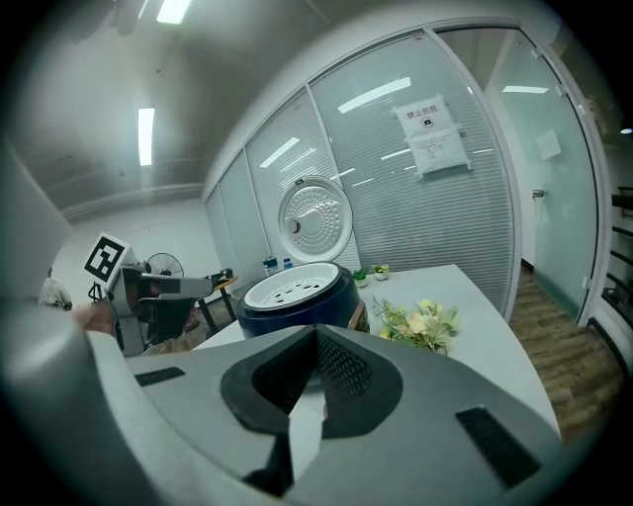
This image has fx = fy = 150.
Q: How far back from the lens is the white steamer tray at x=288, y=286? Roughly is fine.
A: Around 16 in
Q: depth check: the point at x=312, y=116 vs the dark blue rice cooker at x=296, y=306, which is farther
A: The point at x=312, y=116
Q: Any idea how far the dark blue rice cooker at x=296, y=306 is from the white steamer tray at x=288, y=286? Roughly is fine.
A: Around 8 in
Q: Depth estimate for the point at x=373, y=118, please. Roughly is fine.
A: Around 29 in
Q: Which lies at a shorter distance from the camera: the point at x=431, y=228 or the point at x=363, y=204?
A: The point at x=431, y=228
